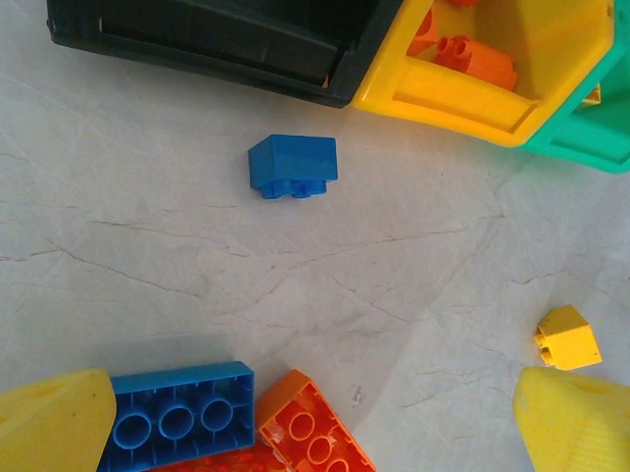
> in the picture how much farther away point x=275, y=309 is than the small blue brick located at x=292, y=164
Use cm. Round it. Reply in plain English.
Estimated 3 centimeters.
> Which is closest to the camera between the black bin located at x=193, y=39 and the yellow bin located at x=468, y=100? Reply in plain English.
the black bin
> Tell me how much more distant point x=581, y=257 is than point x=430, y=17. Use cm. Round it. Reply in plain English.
That's about 10 centimeters.
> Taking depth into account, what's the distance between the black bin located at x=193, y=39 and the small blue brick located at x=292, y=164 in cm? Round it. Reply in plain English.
I'd say 6 centimeters.
